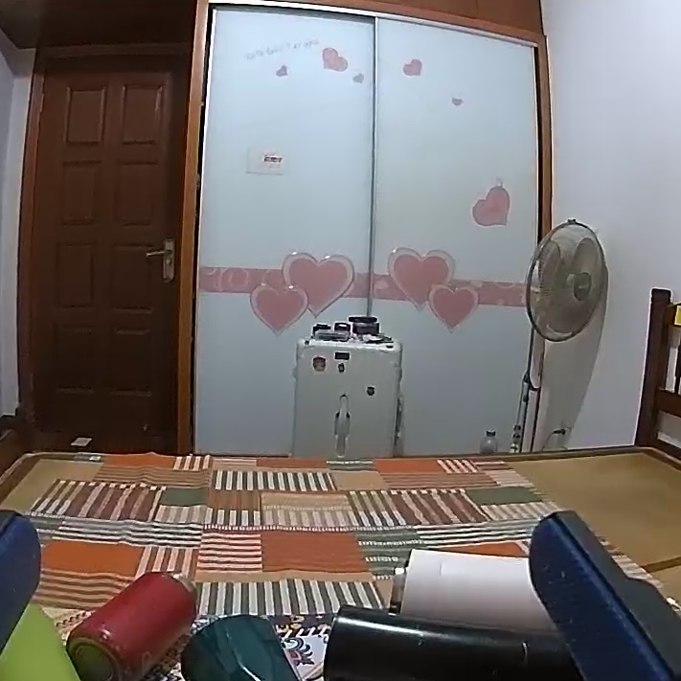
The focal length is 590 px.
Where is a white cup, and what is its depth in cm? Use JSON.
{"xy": [467, 588], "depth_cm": 41.0}
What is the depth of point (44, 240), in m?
2.808
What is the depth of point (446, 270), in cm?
239.9
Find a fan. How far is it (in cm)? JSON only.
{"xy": [568, 286], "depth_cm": 189.7}
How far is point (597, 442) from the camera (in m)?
2.026
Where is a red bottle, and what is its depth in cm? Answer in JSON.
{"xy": [132, 631], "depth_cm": 37.9}
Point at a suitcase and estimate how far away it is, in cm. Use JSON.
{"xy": [348, 392], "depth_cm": 201.7}
